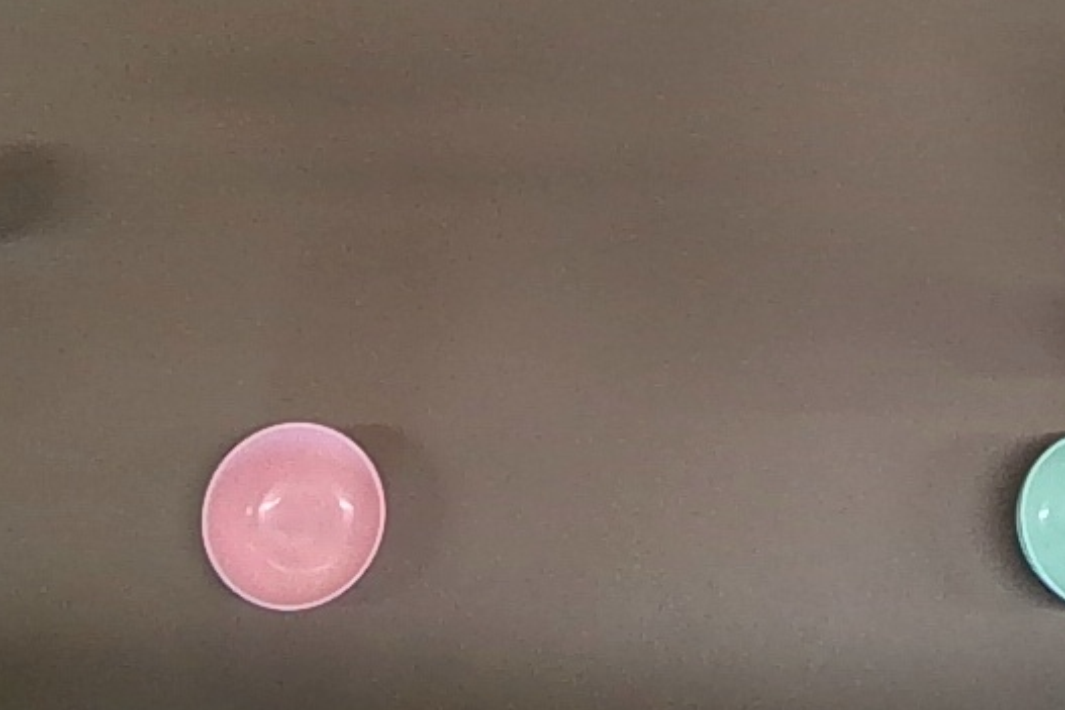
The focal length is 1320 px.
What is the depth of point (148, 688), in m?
0.978
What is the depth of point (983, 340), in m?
1.065
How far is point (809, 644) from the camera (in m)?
0.994
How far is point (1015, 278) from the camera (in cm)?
108.2
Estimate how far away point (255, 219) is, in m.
1.101
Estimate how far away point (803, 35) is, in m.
1.151
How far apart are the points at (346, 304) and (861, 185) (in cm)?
44.1
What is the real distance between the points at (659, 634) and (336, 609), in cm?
24.4
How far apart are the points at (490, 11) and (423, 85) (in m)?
0.092
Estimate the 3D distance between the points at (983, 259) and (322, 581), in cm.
58.7
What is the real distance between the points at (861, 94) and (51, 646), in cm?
78.5
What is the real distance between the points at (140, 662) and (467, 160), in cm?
46.7
